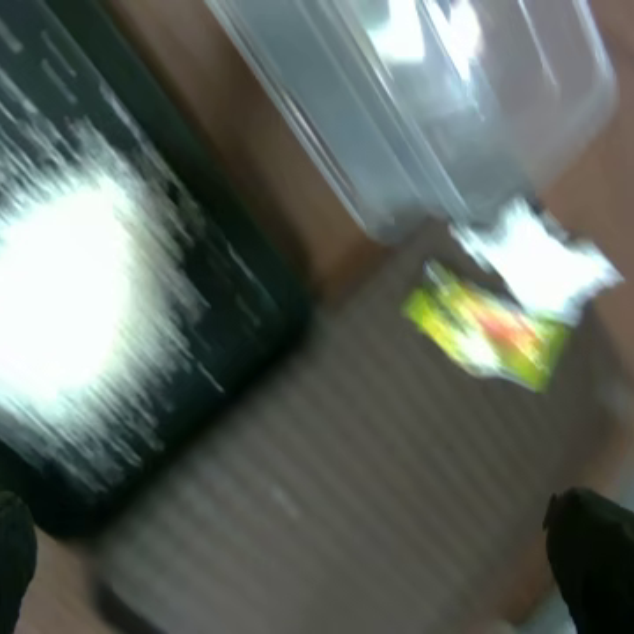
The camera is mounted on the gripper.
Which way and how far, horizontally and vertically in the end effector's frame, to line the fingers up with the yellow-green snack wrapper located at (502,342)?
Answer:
right by 16.7 cm, down by 13.7 cm
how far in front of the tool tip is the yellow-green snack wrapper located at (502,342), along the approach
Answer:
approx. 31.5 cm
